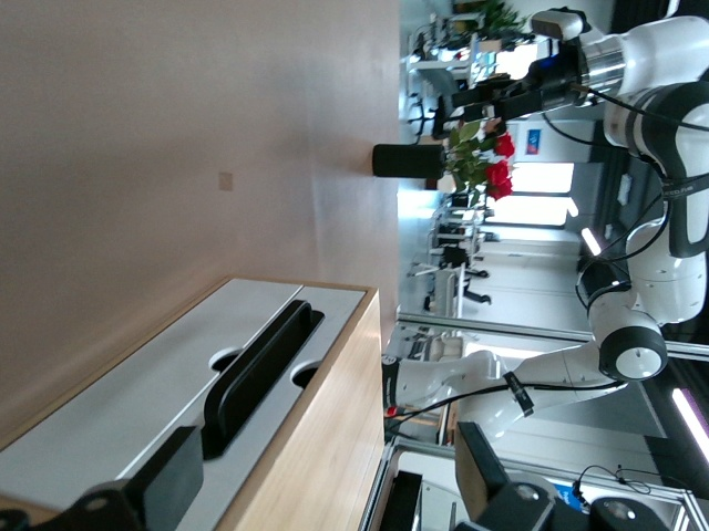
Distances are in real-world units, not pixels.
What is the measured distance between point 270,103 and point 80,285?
404mm

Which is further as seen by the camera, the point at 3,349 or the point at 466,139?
the point at 466,139

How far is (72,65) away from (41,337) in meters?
0.22

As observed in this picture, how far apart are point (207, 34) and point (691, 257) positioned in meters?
0.75

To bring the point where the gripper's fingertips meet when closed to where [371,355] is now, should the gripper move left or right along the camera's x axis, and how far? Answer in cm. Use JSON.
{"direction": "right", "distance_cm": 2.6}

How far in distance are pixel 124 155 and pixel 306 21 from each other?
490 millimetres

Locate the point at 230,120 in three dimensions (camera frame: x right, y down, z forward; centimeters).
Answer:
(-16.4, -19.4, 55.2)

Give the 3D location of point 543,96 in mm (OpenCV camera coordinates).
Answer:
(295, -277, 680)

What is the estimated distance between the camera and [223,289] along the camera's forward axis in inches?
20.98

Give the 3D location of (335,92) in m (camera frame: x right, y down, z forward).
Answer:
(-0.048, -0.375, 0.900)

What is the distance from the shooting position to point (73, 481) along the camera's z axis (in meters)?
0.27

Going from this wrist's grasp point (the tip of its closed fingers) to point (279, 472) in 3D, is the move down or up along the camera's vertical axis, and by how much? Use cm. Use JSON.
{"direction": "down", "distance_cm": 7.2}

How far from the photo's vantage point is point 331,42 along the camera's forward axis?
85.9cm

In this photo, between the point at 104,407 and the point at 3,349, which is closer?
the point at 3,349

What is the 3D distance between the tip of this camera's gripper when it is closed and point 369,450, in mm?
389

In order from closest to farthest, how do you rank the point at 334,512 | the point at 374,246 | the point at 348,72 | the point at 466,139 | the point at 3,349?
1. the point at 3,349
2. the point at 334,512
3. the point at 348,72
4. the point at 466,139
5. the point at 374,246

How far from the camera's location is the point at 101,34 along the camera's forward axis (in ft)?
1.20

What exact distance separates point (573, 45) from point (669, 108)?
0.17 m

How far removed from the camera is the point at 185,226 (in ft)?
1.59

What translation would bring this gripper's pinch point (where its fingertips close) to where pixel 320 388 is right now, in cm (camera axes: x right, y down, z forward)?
(-2.0, 3.4, 18.2)

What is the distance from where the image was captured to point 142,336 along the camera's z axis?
435mm

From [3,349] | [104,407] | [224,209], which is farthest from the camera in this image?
[224,209]

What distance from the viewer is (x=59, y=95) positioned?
0.33 m

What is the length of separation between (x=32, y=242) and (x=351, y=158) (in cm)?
79.4

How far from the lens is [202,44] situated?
1.599 ft

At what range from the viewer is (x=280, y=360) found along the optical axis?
371 millimetres

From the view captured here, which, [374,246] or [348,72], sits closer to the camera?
[348,72]
